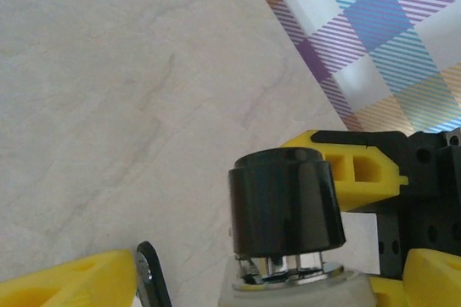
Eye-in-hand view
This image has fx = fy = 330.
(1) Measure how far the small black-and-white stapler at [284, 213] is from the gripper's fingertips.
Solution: 1.8 centimeters
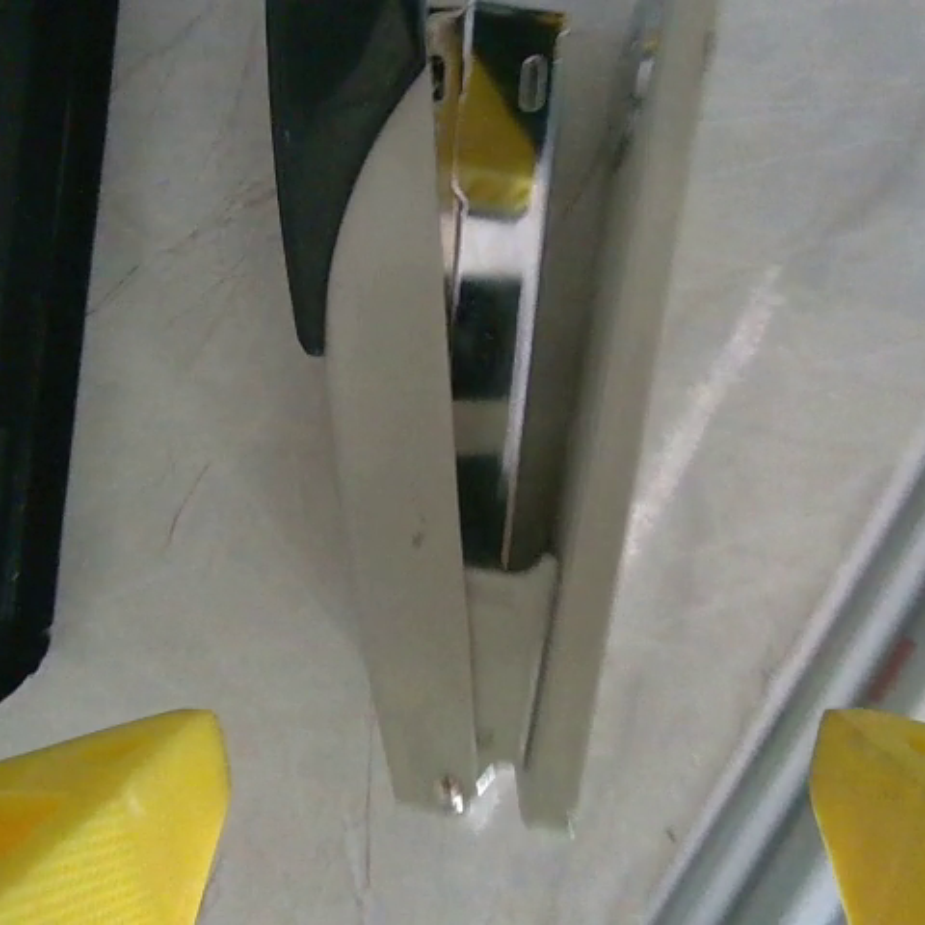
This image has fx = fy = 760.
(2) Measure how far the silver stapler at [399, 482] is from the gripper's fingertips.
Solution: 5.1 centimeters
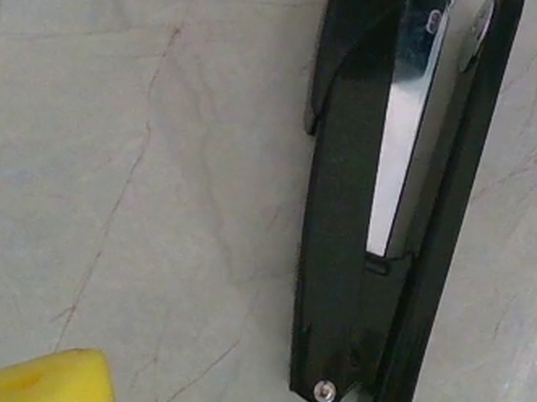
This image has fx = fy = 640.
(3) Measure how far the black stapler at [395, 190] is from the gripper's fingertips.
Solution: 11.8 centimeters
